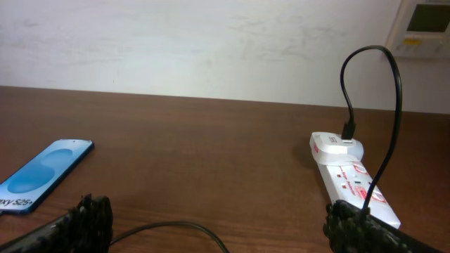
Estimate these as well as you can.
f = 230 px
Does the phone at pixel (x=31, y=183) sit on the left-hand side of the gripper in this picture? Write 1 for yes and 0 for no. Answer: 1
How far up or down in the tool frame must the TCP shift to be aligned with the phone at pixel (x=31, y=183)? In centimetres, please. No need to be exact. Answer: down: 14 centimetres
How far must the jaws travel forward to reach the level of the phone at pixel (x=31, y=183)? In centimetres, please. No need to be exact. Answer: ~18 centimetres
